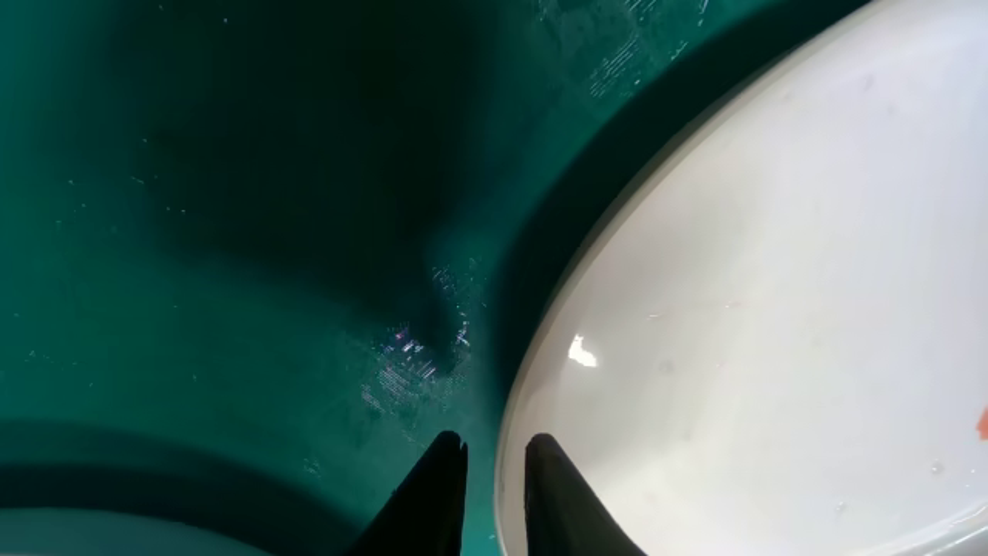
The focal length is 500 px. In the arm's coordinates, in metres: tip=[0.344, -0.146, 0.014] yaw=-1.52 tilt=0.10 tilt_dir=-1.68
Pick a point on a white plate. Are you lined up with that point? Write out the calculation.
White plate: pixel (752, 383)
Where the gripper would land: (484, 397)
Offset right in the picture ≈ 0.063 m
Offset up in the picture ≈ -0.001 m
Picture right, in the arm's axes = (cos(yaw), sin(yaw)) = (cos(-1.52), sin(-1.52)) = (0.051, -0.999)
Picture up, in the arm's axes = (-sin(yaw), cos(yaw)) = (0.999, 0.051)
Move = offset right * picture right + offset up * picture up = 0.063 * (0.051, -0.999) + (-0.001) * (0.999, 0.051) = (0.002, -0.063) m
New position = tip + move = (0.344, -0.146) + (0.002, -0.063) = (0.346, -0.209) m
Length of the move = sqrt(0.002^2 + (-0.063)^2) = 0.063 m
Lined up (within 0.02 m)? 0.063 >= 0.02, so no
